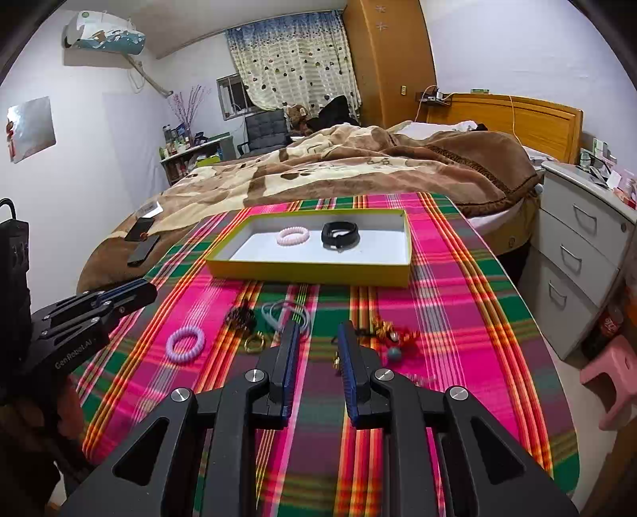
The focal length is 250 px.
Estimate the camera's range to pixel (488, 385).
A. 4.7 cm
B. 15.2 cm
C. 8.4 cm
B. 15.2 cm
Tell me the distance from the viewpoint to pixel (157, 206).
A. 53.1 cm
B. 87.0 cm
B. 87.0 cm
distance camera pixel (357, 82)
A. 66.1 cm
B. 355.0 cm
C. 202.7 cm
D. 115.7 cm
C. 202.7 cm
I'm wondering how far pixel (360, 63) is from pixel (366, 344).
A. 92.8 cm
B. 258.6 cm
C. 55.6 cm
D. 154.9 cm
B. 258.6 cm
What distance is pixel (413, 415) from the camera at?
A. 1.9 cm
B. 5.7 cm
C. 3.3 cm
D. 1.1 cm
B. 5.7 cm
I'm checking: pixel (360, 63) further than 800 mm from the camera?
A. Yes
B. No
A. Yes
